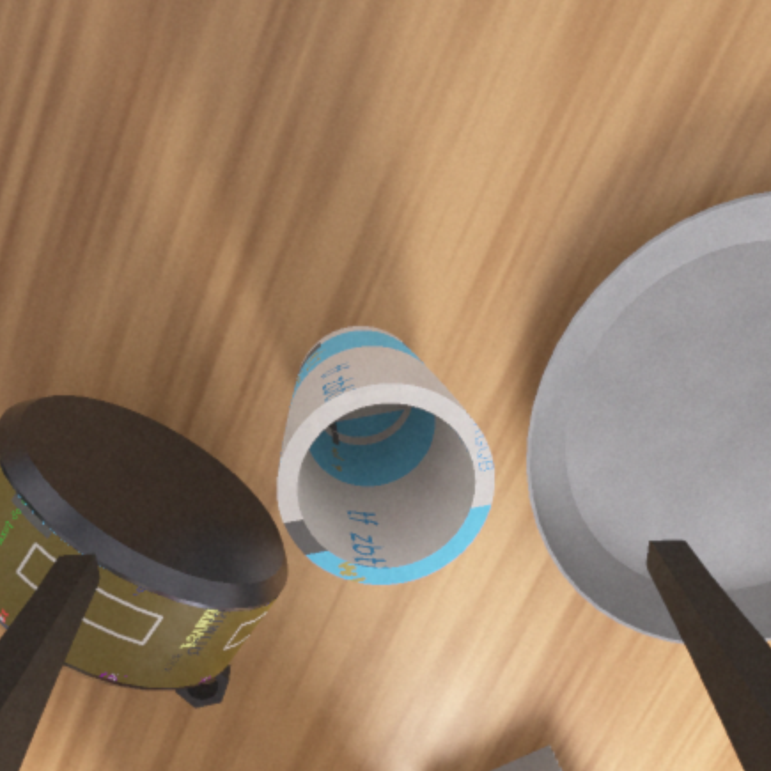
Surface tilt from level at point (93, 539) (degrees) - 48 degrees
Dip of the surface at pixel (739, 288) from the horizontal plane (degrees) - 0 degrees
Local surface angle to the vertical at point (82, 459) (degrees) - 0 degrees
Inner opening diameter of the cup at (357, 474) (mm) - 40 millimetres
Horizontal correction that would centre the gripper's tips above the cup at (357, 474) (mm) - 7 millimetres
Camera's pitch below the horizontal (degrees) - 72 degrees
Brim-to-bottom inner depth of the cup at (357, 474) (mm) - 75 millimetres
